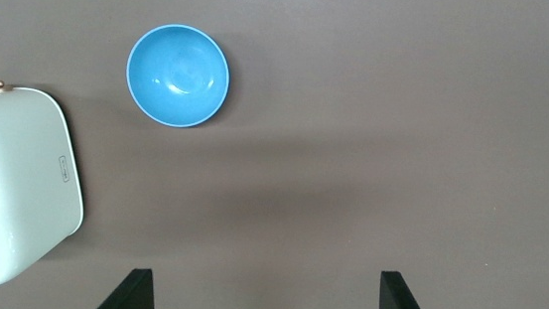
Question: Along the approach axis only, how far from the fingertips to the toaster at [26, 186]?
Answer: The toaster at [26, 186] is 29.5 cm ahead.

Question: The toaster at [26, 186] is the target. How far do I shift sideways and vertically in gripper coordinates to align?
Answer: Move the gripper 31.3 cm left and 2.8 cm down.

